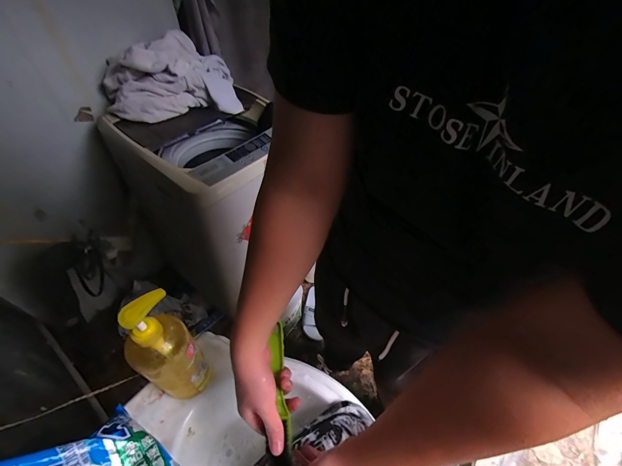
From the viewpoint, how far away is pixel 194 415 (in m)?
0.519

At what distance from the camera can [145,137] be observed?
0.839 m

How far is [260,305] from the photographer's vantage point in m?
0.368

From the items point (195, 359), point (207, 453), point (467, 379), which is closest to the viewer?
point (467, 379)

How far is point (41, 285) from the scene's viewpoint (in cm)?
100.3

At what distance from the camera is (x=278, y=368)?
1.530 ft

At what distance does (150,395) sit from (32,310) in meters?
0.869

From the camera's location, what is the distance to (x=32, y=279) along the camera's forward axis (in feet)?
3.177

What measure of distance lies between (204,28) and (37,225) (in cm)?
93.4

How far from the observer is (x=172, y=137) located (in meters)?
0.875

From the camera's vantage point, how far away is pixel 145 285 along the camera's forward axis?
1271 mm

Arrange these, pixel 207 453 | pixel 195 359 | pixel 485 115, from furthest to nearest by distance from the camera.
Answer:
pixel 207 453, pixel 195 359, pixel 485 115

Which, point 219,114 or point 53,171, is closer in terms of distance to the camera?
point 219,114

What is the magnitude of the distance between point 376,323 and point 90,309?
1.332 m

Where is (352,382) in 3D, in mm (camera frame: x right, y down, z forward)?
(175, 630, 1205)

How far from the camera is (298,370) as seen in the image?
56.0 centimetres

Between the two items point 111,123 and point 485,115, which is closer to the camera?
point 485,115

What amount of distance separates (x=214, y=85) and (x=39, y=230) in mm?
800

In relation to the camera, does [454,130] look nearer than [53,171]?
Yes

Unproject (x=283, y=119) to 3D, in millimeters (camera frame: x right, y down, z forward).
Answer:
(-28, -117, 295)

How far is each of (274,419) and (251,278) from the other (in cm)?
20.1

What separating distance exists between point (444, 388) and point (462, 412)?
0.022 m

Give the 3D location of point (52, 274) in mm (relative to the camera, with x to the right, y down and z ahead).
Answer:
(-910, 147, 1005)
